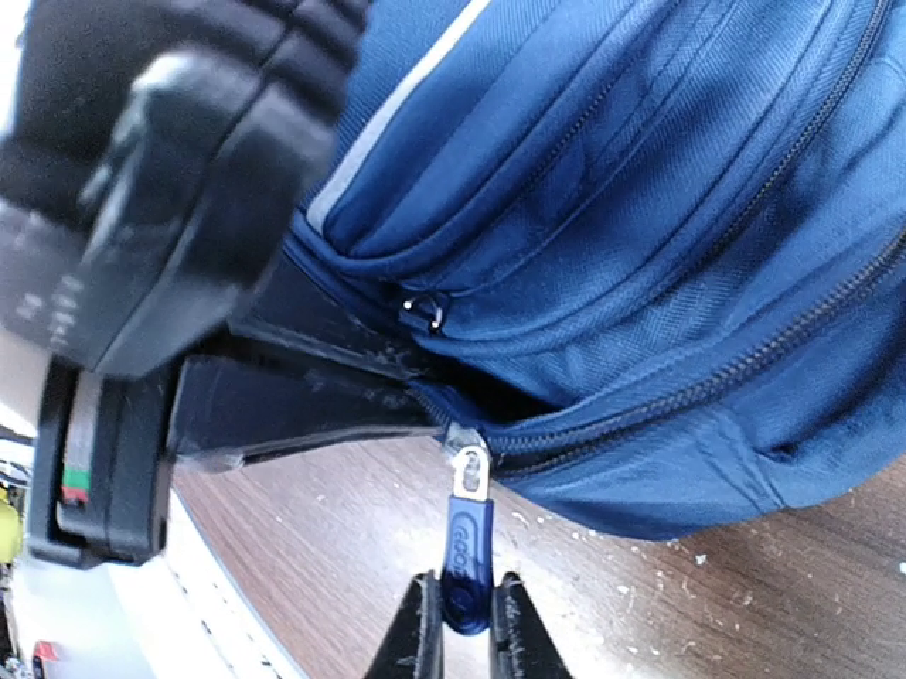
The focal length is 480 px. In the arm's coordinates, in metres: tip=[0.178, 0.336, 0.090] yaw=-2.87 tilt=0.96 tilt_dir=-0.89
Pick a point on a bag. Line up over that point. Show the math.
Bag: pixel (627, 208)
Where the gripper would land: (467, 593)
Gap right in the picture ≈ 0.046 m
Gap up in the picture ≈ 0.076 m
Picture right, in the arm's axes = (cos(yaw), sin(yaw)) = (cos(-2.87), sin(-2.87)) = (-0.963, -0.268)
Picture up, in the arm's axes = (-sin(yaw), cos(yaw)) = (0.268, -0.963)
Move = gap right · picture right + gap up · picture up = 0.046 · (-0.963, -0.268) + 0.076 · (0.268, -0.963) = (-0.024, -0.086) m
Target = tip + move = (0.178, 0.336) + (-0.024, -0.086) = (0.154, 0.250) m
Distance to move = √((-0.024)² + (-0.086)²) = 0.089 m
Already lined up (within 0.02 m)? 0.089 ≥ 0.02, so no
